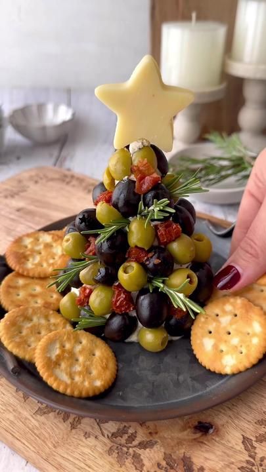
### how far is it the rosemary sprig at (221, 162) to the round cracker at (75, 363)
I get 30 cm.

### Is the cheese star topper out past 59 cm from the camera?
no

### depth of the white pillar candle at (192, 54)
Approximately 70 cm.

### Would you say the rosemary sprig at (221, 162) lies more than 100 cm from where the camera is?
no

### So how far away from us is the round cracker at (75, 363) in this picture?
Maybe 46 cm.

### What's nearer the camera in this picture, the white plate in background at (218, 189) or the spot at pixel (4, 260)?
The spot at pixel (4, 260) is the nearer one.

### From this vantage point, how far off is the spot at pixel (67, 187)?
That's 68 cm.

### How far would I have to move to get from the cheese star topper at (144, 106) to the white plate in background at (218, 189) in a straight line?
I get 19 cm.

